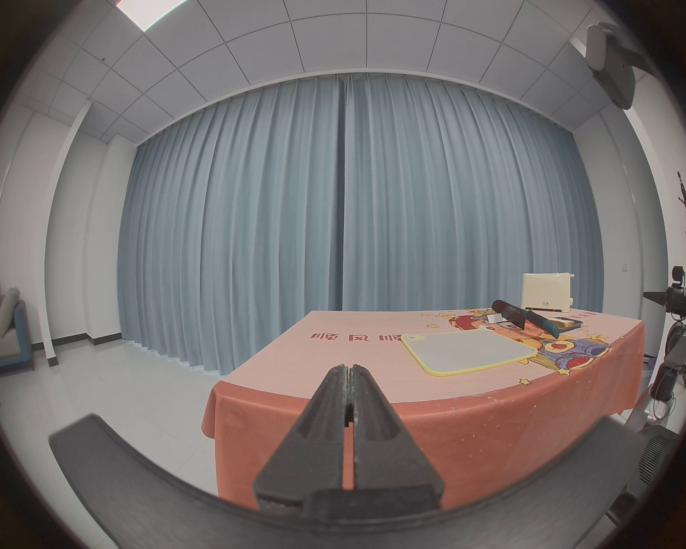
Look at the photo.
(1) Give an estimate of the distance between pixel (482, 149) and pixel (325, 141). In cm, please. Round it. Tell me briefly.
Solution: approx 133 cm
(2) Give an estimate of the distance between pixel (456, 119) and pixel (463, 243). In cm, please. Round it. Tell me briefly.
Solution: approx 115 cm
(3) Give an estimate of the distance between pixel (368, 171) and pixel (261, 417). In cm, please. Round it. Tell me briefly.
Solution: approx 145 cm
(4) the depth at pixel (261, 417)? In cm, please. Round it. Tell me briefly.
Solution: Approximately 18 cm.
(5) What's the depth of pixel (294, 289) in this frame? In cm, please. Round it. Tell me briefly.
Solution: 129 cm from the camera.
